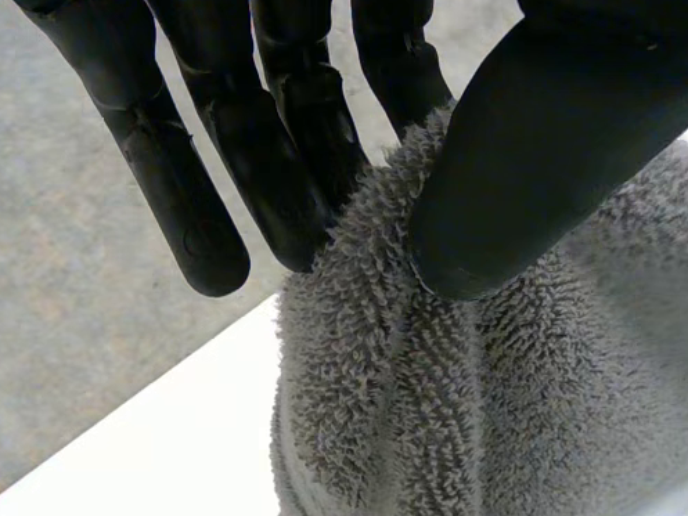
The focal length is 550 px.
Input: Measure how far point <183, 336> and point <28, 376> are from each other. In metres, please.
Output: Just about 0.171 m.
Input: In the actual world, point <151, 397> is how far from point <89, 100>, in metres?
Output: About 0.339 m.
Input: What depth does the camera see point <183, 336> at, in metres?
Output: 0.688 m, roughly.
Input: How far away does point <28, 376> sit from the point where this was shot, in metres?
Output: Its depth is about 0.617 m.
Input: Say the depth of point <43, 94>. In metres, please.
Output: It's about 0.571 m away.
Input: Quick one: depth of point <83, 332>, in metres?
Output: Depth: 0.634 m.
